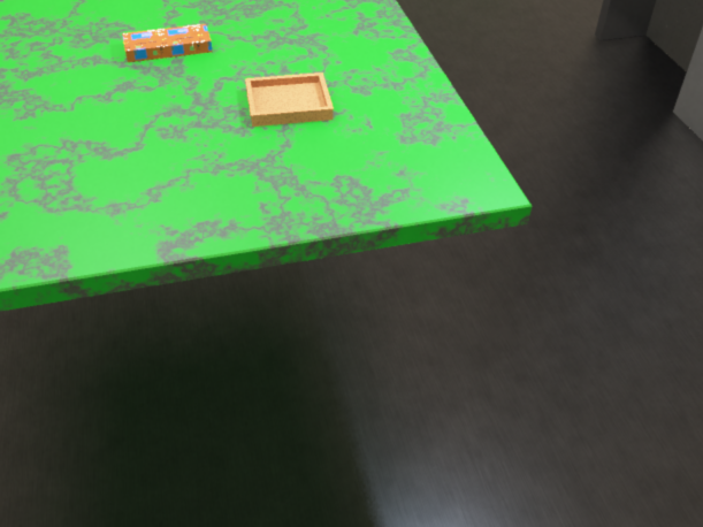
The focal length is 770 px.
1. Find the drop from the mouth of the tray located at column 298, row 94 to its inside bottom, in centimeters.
1.1
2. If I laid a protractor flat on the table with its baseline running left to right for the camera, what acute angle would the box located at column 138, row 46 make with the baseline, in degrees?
17
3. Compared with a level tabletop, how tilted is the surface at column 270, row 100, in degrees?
0
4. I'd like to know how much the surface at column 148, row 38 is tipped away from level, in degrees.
0
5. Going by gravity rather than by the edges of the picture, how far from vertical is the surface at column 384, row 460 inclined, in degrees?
90
